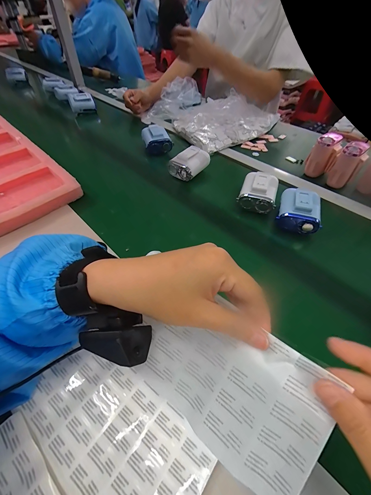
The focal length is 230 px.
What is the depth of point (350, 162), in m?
0.467
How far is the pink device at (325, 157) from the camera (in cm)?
52.3
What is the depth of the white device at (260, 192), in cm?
44.7
